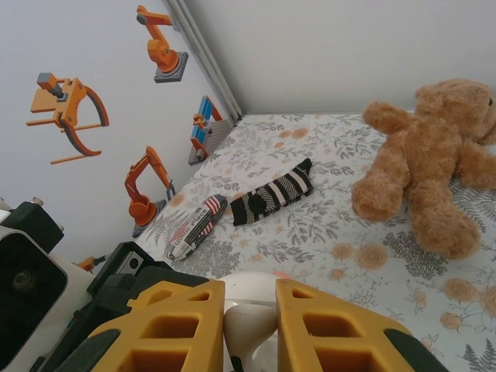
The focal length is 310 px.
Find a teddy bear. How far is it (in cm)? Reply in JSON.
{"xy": [426, 171], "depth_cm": 41.0}
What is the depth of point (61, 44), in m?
0.599
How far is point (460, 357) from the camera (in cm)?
31.0
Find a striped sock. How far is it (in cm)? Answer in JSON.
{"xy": [271, 194], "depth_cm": 58.3}
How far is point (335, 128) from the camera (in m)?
0.665
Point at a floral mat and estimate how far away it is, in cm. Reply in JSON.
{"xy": [325, 225], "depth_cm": 49.8}
